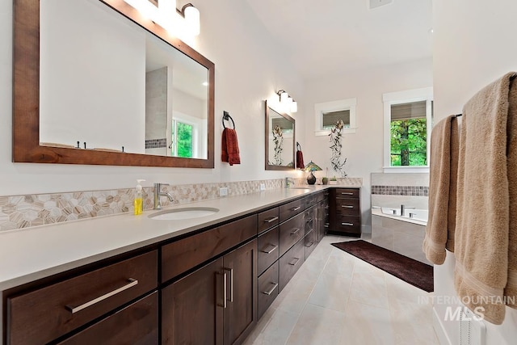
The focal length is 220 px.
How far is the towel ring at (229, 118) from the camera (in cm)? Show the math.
Edges: (225, 110), (225, 128)
Physical size ≈ 17.1 cm
Size in the image = 128 - 110 = 18 px
Depth = focal length · physical size / size in the image = 220 · 17.1 / 18 = 209.0 cm
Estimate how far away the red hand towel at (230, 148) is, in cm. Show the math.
Edges: (230, 128), (230, 165)
Physical size ≈ 35.3 cm
Size in the image = 165 - 128 = 37 px
Depth = focal length · physical size / size in the image = 220 · 35.3 / 37 = 209.9 cm
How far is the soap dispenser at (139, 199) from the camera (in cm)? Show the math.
Edges: (140, 179), (137, 215)
Physical size ≈ 20.9 cm
Size in the image = √((140 - 137)² + (215 - 179)²) = 36 px
Depth = focal length · physical size / size in the image = 220 · 20.9 / 36 = 127.7 cm
